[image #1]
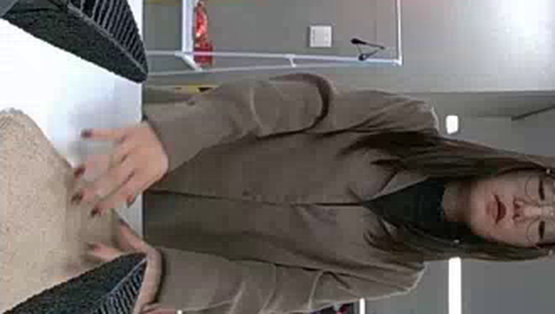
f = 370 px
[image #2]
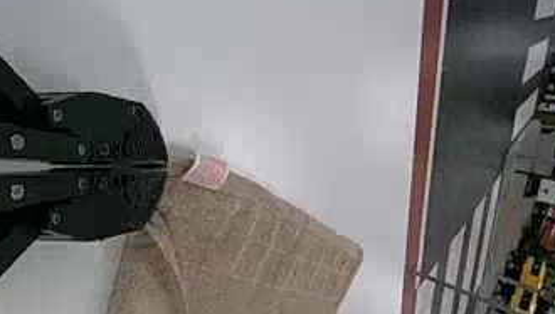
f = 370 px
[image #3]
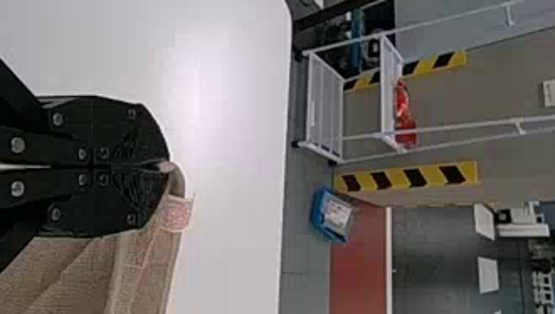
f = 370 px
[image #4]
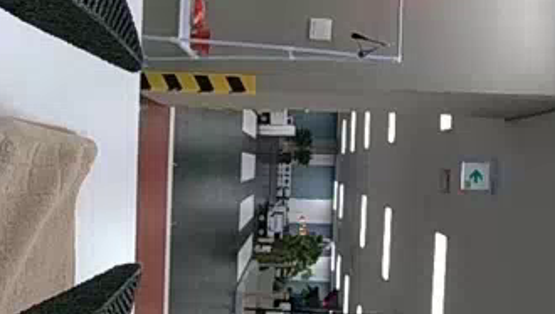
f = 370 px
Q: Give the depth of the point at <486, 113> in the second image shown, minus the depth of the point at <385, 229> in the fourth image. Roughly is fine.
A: -2.2m.
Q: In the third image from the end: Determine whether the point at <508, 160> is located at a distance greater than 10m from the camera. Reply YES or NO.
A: NO.
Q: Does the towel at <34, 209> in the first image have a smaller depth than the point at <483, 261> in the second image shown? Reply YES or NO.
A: YES.
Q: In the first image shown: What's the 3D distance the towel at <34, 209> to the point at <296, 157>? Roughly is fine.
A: 0.4m.
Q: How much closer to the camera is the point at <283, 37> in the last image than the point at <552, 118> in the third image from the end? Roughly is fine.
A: 4.9m.
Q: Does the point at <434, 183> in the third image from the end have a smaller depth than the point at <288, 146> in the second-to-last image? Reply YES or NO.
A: NO.
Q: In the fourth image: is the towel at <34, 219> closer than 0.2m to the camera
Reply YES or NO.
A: NO.
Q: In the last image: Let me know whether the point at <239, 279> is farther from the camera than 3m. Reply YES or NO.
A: YES.
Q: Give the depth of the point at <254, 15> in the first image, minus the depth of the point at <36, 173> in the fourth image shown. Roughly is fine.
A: 1.8m.
